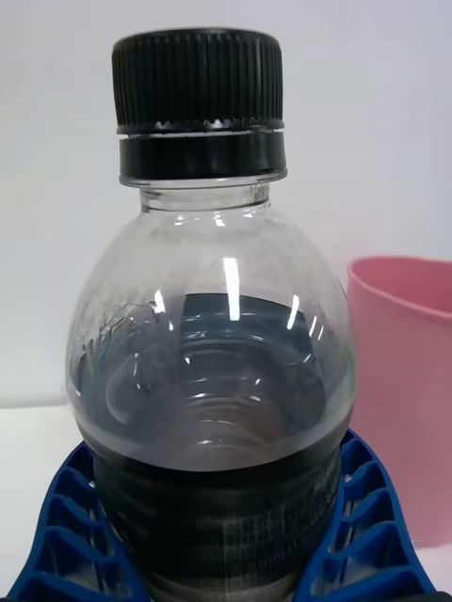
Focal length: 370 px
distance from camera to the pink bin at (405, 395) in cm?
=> 26.7 cm
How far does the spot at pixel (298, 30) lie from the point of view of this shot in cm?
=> 35.8 cm
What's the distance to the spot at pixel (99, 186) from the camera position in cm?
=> 37.6 cm
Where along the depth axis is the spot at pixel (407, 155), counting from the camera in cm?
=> 41.9 cm
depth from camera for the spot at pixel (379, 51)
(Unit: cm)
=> 37.8 cm
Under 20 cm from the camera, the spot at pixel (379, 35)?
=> Nope
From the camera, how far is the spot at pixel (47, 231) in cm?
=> 38.3 cm
